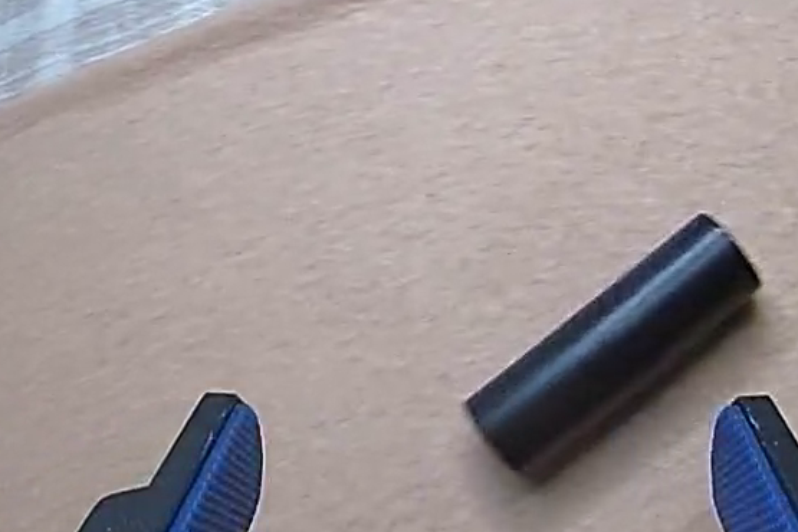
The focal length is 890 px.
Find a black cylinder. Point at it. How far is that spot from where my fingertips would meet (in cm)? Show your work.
Where the fingertips would meet: pixel (491, 426), depth ≈ 12.9 cm
Black cylinder: pixel (690, 288), depth ≈ 14.0 cm
Forward = object depth - fingertip depth = 14.0 - 12.9 = 1.1 cm
Right of the fingertips ≈ 3.2 cm
Down from the fingertips ≈ -1.9 cm
Distance = √(forward² + right² + down²) = √(1.1² + 3.2² + (-1.9)²) = 3.9 cm
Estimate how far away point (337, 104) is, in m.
0.191
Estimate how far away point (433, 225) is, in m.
0.173
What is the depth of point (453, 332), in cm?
16.4
